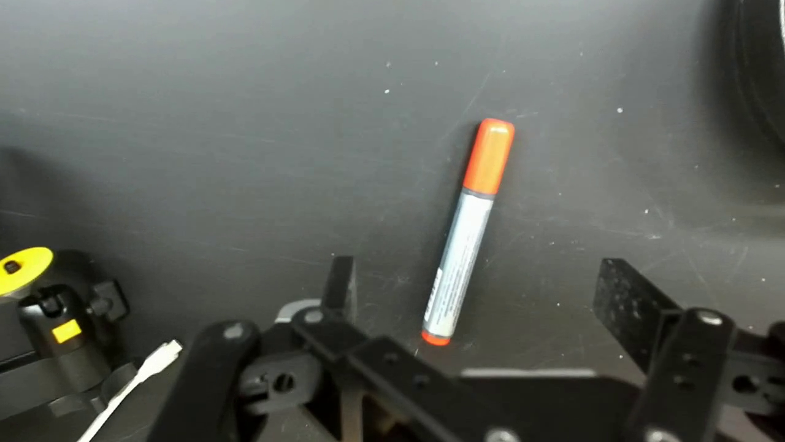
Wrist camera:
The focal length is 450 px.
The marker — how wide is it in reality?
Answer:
0.017 m
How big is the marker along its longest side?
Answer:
0.130 m
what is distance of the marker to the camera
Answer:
0.224 m
